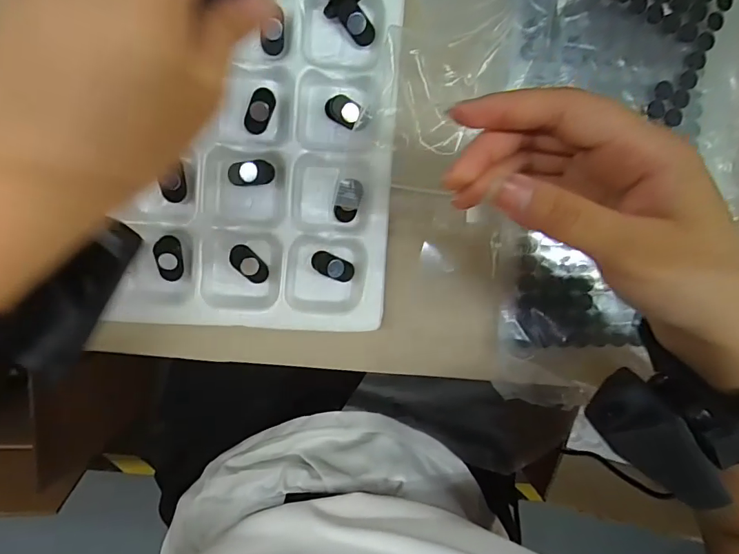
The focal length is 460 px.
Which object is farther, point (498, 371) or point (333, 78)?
point (498, 371)

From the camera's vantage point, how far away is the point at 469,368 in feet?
0.905

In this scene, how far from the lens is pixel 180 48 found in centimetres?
12.0

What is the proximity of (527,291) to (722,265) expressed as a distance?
0.122 meters

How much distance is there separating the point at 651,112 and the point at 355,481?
28.8 centimetres

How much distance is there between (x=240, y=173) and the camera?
23.3cm

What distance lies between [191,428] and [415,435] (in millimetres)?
199

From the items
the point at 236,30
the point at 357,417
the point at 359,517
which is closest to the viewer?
the point at 236,30

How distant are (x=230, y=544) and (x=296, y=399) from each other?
5.64 inches

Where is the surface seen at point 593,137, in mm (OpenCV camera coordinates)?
(77, -48, 164)

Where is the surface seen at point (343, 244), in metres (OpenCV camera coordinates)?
(-0.015, -0.017, 0.252)

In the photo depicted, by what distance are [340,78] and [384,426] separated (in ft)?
0.789

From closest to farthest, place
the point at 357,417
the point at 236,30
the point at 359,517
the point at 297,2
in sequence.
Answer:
the point at 236,30 < the point at 297,2 < the point at 359,517 < the point at 357,417

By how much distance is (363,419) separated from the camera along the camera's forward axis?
1.133 ft

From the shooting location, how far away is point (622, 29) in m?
0.264

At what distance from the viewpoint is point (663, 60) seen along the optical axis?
26.9cm

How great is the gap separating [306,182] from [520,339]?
0.150 meters

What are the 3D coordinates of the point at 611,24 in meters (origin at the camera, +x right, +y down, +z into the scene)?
(0.133, -0.139, 0.263)

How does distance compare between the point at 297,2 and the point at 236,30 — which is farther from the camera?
the point at 297,2

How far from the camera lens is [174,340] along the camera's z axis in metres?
0.253

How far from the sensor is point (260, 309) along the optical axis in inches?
9.46

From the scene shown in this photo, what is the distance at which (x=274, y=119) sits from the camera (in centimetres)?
24.2

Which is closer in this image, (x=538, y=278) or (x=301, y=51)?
(x=301, y=51)
